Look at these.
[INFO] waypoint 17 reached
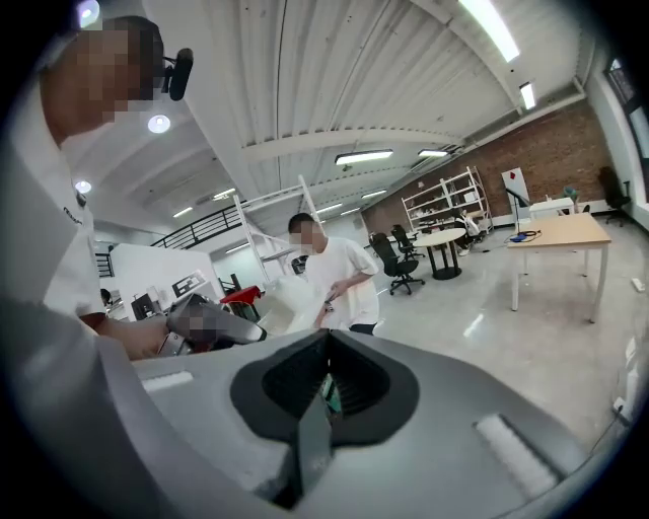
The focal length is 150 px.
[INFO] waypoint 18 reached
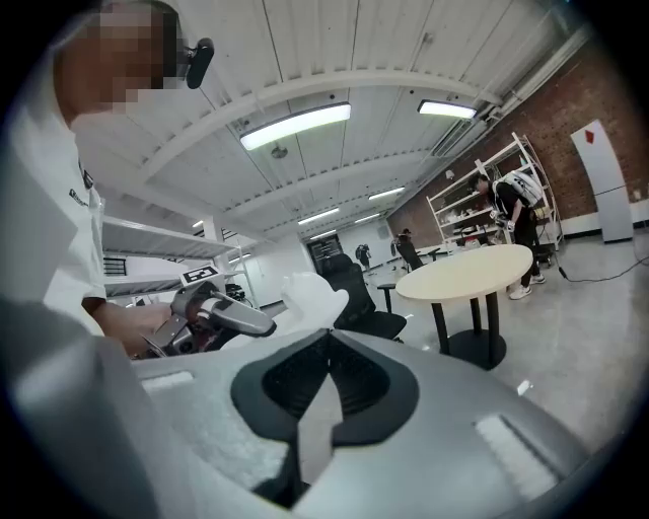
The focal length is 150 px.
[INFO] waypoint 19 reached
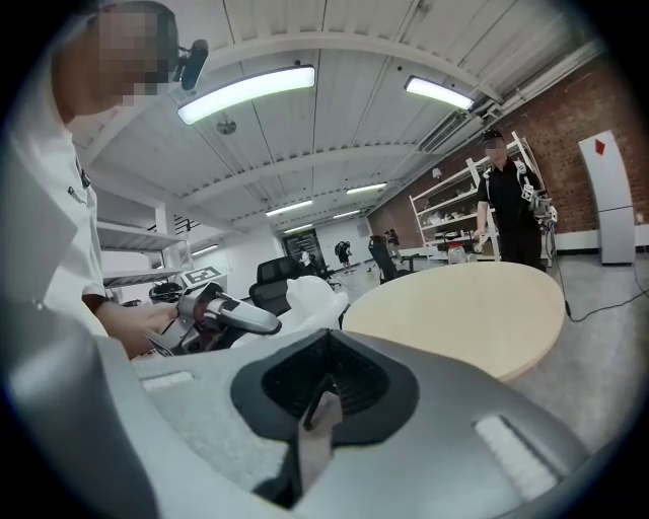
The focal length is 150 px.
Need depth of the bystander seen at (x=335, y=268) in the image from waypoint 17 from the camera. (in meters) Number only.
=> 0.89
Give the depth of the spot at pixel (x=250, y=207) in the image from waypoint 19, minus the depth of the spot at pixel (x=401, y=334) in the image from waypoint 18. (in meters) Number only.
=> 1.96
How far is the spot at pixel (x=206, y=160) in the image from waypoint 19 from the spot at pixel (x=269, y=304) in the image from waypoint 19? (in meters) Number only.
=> 2.07
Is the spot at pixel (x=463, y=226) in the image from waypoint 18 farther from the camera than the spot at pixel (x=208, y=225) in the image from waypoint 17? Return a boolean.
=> false
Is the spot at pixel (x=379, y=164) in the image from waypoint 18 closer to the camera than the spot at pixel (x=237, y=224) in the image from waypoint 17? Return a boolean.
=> true
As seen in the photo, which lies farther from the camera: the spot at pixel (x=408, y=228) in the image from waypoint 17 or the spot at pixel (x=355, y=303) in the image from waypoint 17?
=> spot at pixel (x=408, y=228) in the image from waypoint 17
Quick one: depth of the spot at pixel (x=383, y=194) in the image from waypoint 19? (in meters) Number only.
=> 4.55
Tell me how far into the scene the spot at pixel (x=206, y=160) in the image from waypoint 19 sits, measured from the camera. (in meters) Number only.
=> 1.54
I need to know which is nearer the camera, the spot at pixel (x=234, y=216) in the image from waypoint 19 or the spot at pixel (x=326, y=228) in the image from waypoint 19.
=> spot at pixel (x=234, y=216) in the image from waypoint 19
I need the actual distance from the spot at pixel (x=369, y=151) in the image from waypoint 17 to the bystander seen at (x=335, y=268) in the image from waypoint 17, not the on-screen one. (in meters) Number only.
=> 2.15
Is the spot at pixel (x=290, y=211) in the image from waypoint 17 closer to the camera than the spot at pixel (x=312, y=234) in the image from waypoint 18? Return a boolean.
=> true
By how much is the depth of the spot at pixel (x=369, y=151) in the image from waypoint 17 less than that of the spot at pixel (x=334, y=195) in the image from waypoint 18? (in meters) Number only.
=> 1.62
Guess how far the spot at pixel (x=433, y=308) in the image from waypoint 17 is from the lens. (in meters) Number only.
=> 1.65
